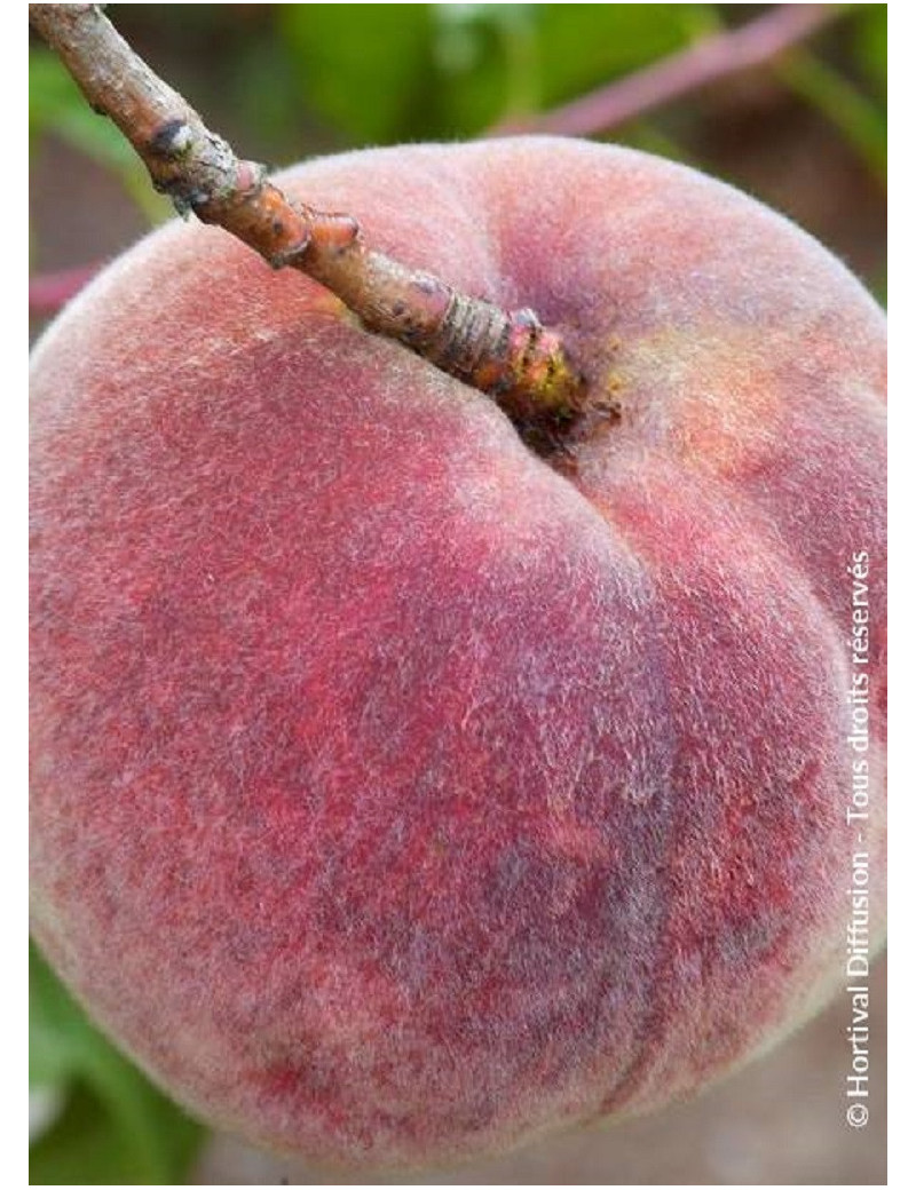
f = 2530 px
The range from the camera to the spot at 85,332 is 7 inches.
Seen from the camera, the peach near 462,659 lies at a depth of 7 inches.
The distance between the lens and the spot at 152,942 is 7 inches.
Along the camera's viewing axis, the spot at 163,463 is 7 inches out.
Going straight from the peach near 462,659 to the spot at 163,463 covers 1 inch.
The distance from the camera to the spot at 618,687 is 7 inches.
